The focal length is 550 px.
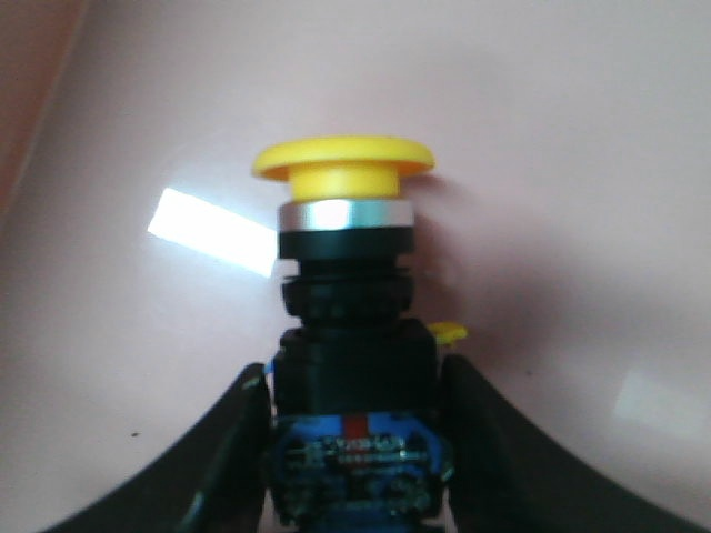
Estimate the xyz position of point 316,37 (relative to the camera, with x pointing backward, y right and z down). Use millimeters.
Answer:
(-144, -9, -57)

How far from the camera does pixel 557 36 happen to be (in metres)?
0.147

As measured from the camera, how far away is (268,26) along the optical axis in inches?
5.64

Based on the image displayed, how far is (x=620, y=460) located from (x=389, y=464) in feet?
0.277

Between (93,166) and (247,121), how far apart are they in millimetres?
40

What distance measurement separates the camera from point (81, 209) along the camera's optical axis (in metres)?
0.140

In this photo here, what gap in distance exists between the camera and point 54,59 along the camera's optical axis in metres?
0.134

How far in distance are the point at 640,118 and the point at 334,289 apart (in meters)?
0.103

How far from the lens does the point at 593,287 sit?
146 mm

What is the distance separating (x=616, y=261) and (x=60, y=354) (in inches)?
5.74

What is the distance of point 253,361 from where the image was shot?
0.141 metres

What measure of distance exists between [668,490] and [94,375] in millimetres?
153

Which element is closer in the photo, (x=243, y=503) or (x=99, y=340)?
(x=243, y=503)

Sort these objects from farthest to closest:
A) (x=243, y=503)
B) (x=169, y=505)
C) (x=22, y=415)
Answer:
(x=22, y=415) > (x=243, y=503) > (x=169, y=505)

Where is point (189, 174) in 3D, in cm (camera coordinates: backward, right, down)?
(-14.1, -4.2, -2.0)

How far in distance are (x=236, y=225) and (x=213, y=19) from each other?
0.054 meters

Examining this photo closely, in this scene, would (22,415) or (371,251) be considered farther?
(22,415)

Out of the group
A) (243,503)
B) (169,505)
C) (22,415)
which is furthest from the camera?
(22,415)

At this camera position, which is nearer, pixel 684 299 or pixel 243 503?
pixel 243 503

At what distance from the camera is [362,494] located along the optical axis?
95 mm

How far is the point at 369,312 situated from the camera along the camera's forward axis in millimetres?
98

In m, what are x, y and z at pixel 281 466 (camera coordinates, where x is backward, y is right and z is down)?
(-0.096, -0.012, 0.037)

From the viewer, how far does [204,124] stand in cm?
14.2
